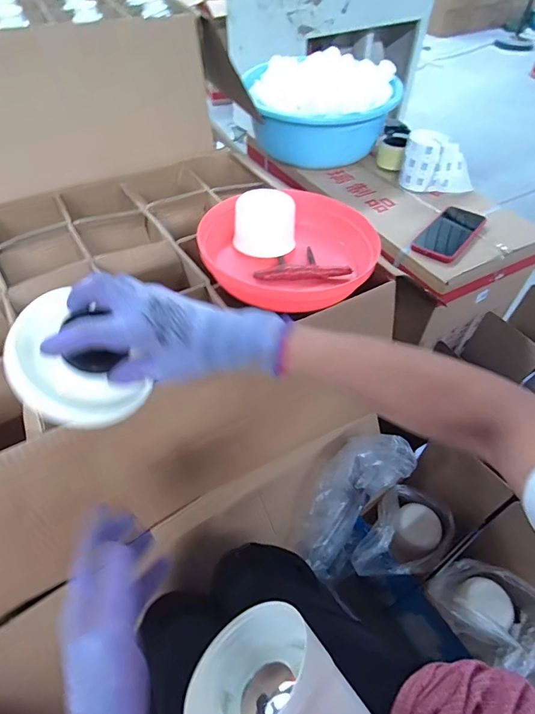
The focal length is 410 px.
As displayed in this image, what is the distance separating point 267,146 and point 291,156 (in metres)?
0.06

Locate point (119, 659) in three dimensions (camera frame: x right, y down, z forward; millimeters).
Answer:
(-99, 201, 272)

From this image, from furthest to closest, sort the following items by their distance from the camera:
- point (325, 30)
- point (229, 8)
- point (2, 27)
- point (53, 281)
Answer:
1. point (229, 8)
2. point (325, 30)
3. point (2, 27)
4. point (53, 281)

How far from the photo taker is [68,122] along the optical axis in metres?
0.67

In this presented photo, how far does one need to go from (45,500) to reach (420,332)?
65.7 centimetres

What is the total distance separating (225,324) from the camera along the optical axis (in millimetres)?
332

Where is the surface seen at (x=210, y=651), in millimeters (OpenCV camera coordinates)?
(-57, 293, 407)

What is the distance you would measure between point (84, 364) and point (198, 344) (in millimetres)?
113

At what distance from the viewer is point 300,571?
1.696 ft

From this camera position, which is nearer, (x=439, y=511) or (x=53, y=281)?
(x=53, y=281)

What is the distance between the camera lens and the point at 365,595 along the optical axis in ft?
2.91

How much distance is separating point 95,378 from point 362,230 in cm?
39.8

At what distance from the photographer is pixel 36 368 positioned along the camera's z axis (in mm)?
344

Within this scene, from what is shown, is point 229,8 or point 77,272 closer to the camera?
point 77,272

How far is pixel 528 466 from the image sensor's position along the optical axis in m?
0.29

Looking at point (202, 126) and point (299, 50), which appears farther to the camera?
point (299, 50)

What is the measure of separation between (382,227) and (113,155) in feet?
1.66

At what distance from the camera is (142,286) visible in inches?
13.77

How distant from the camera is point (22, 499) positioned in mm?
397

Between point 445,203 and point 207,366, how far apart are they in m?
0.81

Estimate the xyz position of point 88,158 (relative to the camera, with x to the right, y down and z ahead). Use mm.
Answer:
(-303, -334, 688)

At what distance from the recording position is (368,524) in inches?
28.38

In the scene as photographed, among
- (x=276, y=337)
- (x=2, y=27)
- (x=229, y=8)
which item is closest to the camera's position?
(x=276, y=337)
